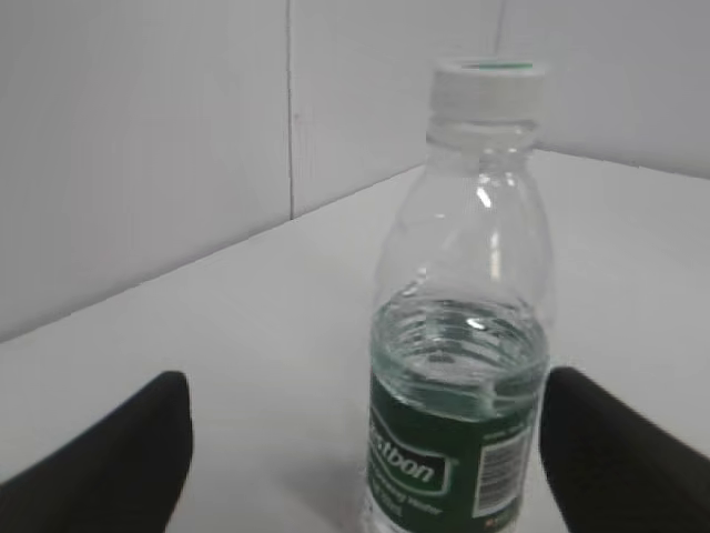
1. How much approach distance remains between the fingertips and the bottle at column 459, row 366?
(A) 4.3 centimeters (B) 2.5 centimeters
A
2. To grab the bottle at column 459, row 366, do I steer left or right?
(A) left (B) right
B
